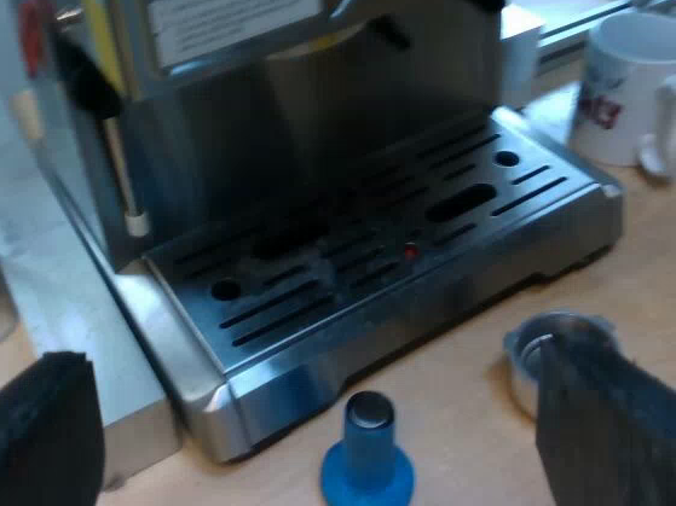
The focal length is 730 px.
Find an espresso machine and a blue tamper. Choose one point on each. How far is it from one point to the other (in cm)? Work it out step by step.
Espresso machine: pixel (293, 174), depth ≈ 49.9 cm
Blue tamper: pixel (365, 470), depth ≈ 36.9 cm
Difference across the image ≈ 16.4 cm
Depth difference = 49.9 − 36.9 = 13.0 cm
Straight-line distance = √(difference across the image² + depth difference²) = √(16.4² + 13.0²) = 20.9 cm
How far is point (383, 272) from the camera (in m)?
0.441
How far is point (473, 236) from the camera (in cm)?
45.9
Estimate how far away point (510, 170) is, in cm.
50.5
